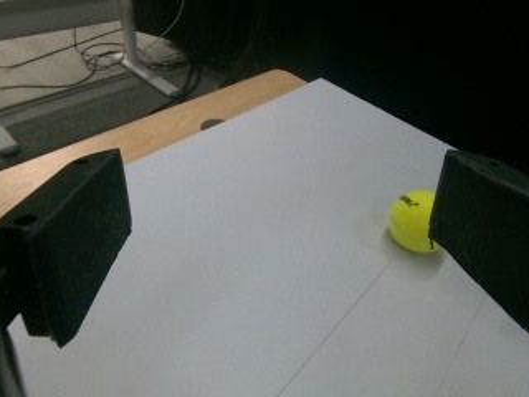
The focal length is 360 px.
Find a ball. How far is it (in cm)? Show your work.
Position in the image: (414, 220)
Opposite edges: (408, 193), (415, 252)
Apparent size = √((415 − 408)² + (252 − 193)²) = 59 px
Actual size ≈ 6.3 cm
Distance from the camera = focal length × actual size ÷ apparent size = 360 × 6.3 ÷ 59 = 38.4 cm
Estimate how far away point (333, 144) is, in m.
0.529
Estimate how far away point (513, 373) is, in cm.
31.6
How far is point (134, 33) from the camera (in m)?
1.837
